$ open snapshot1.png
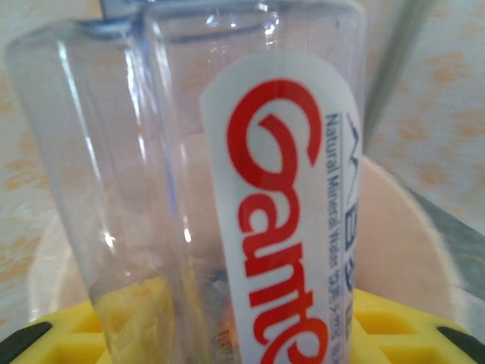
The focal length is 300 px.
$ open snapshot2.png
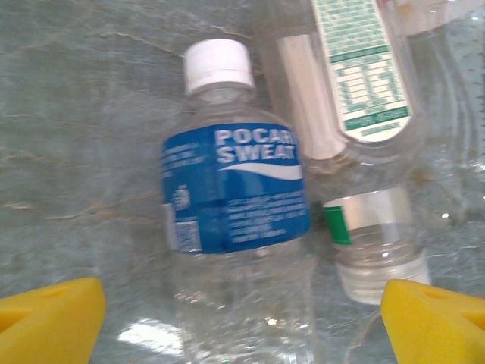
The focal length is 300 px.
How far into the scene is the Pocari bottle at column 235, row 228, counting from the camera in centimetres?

Roughly 10.7 centimeters

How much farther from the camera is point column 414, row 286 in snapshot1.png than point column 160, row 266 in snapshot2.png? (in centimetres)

4.6 centimeters

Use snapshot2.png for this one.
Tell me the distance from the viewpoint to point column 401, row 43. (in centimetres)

Roughly 12.5 centimeters

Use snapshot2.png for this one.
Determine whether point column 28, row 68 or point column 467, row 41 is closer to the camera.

Point column 28, row 68

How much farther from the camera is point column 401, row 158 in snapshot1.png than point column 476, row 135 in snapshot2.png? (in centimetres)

38.8 centimeters

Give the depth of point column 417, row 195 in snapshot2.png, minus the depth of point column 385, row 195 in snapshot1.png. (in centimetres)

-5.3 centimeters

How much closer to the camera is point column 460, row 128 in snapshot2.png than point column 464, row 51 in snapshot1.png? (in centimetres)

21.4 centimeters

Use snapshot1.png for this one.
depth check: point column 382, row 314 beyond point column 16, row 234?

Nope

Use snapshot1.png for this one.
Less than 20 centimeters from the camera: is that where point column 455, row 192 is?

Nope

